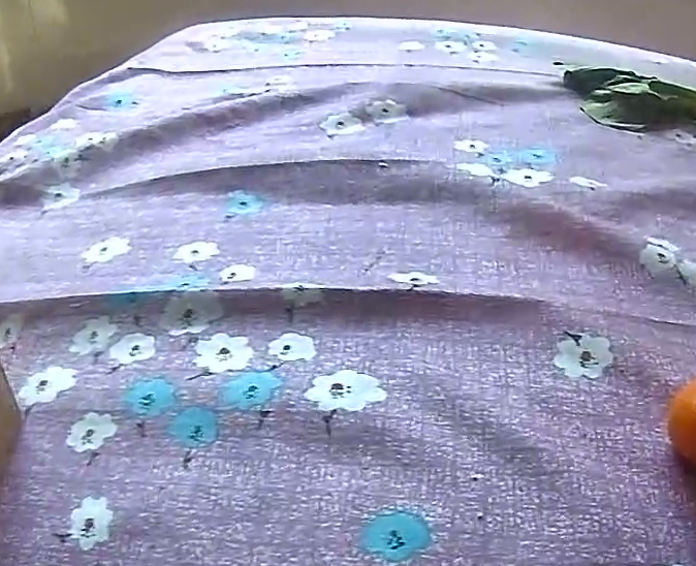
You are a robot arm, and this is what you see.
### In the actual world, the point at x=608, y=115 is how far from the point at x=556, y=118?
About 1.7 in

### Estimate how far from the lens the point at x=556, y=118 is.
About 17.0 in

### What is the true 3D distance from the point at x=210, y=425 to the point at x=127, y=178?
About 8.8 in

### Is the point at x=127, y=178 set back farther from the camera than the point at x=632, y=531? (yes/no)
Yes

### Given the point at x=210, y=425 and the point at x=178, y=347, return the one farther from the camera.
The point at x=178, y=347

